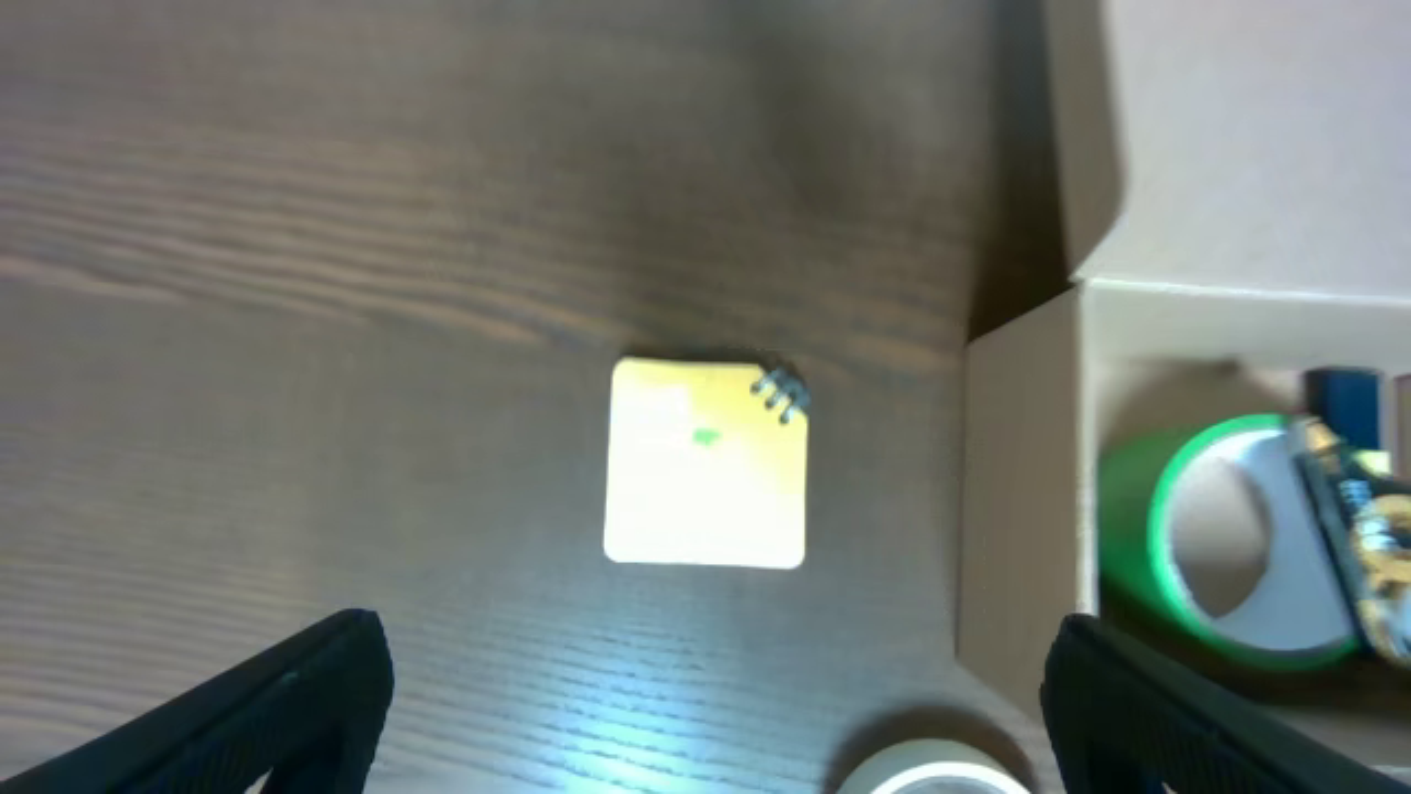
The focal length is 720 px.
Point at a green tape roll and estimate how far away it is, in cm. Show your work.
Position in the image: (1286, 631)
Edges: (1171, 432), (1248, 664)
Size in pixels = √((1248 - 1171)² + (664 - 432)²) = 244 px
Actual size ≈ 8.4 cm
Depth = focal length × actual size / size in pixels = 720 × 8.4 / 244 = 24.8 cm
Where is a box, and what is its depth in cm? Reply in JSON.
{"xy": [1231, 120], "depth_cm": 21.9}
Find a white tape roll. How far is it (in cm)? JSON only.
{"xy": [938, 759], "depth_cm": 27.1}
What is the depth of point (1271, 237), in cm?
21.0
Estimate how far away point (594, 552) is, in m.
0.29
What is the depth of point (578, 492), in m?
0.30
